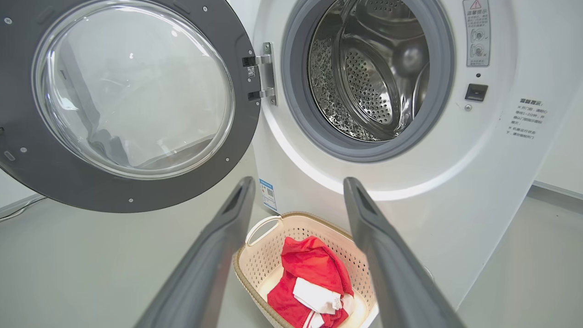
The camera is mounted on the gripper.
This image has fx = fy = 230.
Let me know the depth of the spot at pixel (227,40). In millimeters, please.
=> about 427 millimeters
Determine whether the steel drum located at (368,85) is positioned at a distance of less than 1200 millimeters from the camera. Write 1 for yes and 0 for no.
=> 1
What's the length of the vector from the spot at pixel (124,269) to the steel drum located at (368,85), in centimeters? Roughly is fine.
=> about 90 centimeters
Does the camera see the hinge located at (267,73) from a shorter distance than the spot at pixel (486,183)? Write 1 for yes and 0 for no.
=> 0
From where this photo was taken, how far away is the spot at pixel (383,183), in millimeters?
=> about 422 millimeters
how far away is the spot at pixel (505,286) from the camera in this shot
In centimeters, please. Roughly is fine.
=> about 49 centimeters
